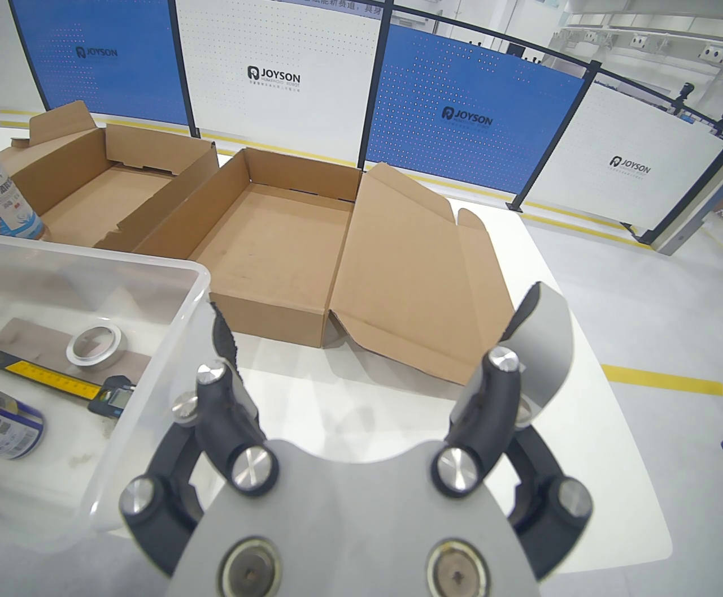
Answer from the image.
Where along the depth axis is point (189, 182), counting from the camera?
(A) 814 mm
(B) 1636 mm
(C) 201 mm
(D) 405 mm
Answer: (D) 405 mm
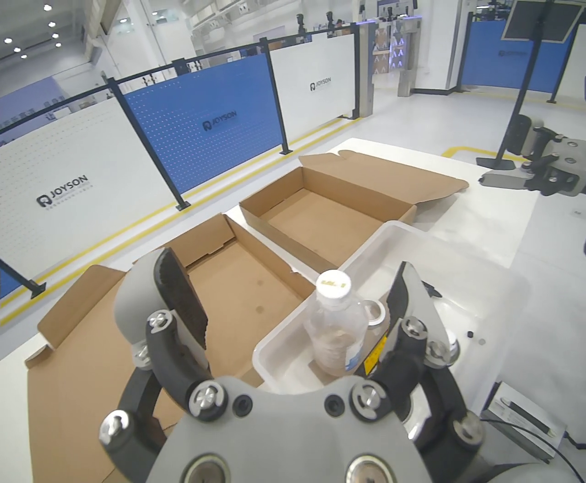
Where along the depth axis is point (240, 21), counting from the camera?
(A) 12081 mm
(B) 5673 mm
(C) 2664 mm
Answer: (C) 2664 mm
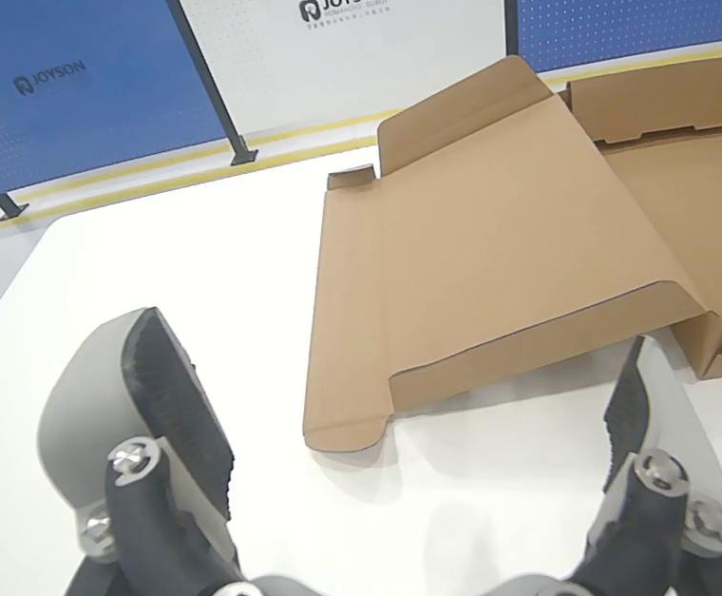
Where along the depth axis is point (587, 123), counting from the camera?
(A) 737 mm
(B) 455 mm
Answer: (B) 455 mm
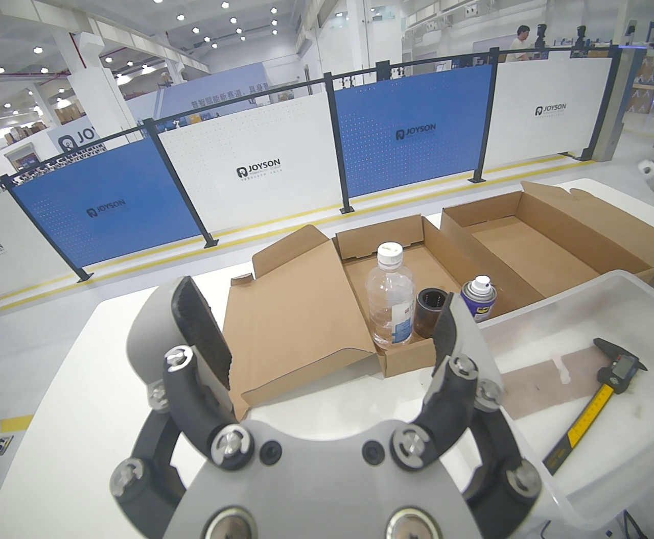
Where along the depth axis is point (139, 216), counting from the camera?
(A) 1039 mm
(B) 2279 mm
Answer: (B) 2279 mm
